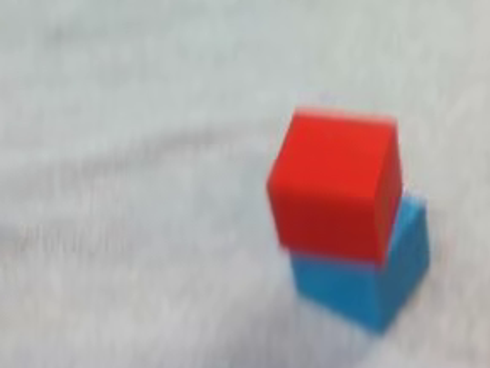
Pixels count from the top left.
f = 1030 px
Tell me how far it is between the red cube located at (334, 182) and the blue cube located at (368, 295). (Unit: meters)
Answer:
0.053 m
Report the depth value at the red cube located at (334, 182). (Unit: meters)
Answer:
0.361 m
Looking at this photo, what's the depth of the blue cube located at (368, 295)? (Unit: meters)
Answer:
0.385 m
